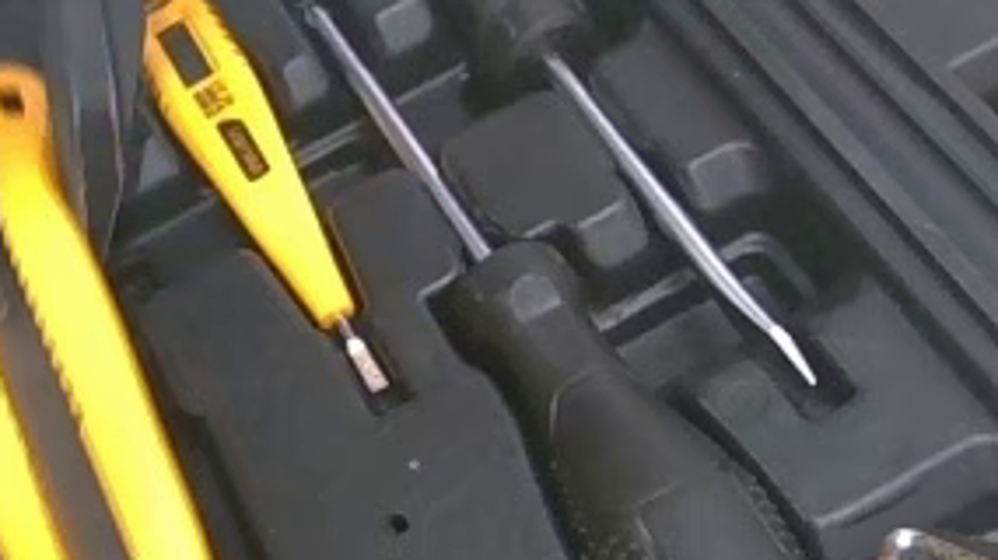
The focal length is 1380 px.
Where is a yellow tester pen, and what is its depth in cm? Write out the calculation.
Location: (218, 92)
Edges: (205, 174), (283, 135)
Apparent size = sqrt((283 - 205)^2 + (174 - 135)^2) = 87 px
Physical size ≈ 1.5 cm
Depth = focal length * physical size / apparent size = 1380 * 1.5 / 87 = 23.8 cm
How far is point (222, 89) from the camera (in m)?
0.243
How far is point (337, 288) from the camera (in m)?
0.221
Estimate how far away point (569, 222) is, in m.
0.214
